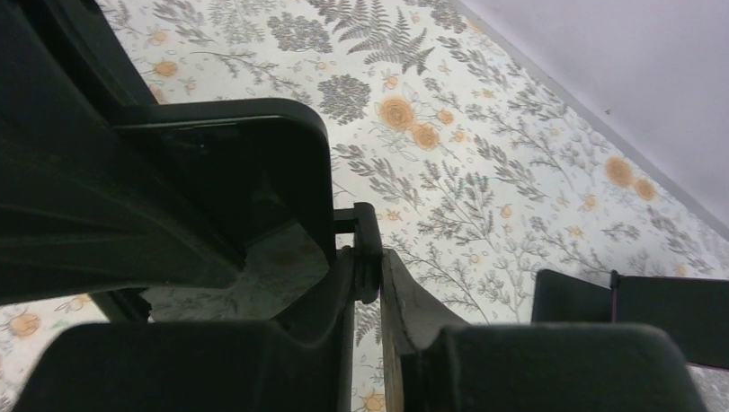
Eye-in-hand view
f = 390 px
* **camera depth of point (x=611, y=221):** 451mm
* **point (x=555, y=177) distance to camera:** 452mm
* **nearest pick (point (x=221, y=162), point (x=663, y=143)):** point (x=221, y=162)
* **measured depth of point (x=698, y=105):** 426mm
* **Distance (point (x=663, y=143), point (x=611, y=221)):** 137mm
